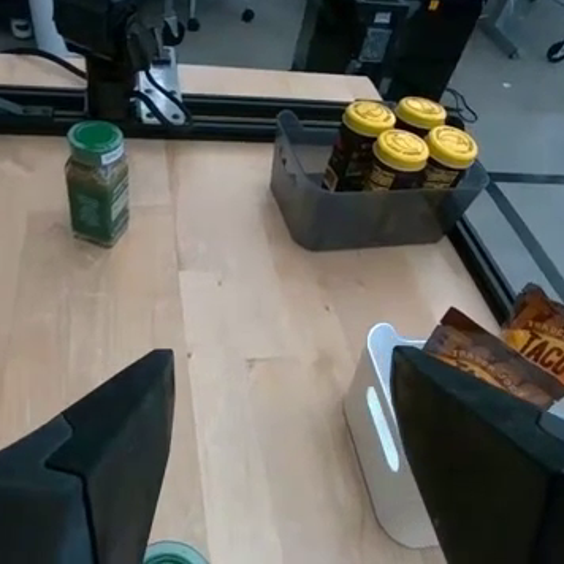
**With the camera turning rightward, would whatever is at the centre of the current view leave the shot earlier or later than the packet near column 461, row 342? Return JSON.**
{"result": "earlier"}

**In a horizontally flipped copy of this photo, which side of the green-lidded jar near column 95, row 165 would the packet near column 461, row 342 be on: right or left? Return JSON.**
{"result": "left"}

